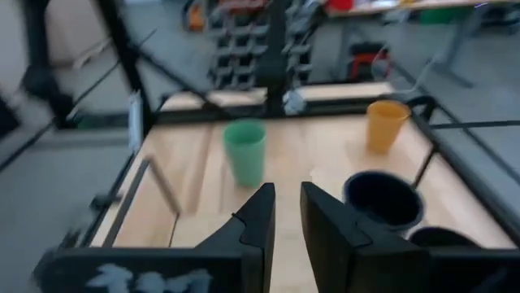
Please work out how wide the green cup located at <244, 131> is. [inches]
Around 2.7 inches across.

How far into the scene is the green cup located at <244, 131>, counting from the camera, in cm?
Its depth is about 53.1 centimeters.

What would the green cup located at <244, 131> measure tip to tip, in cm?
Maybe 13.6 centimeters.

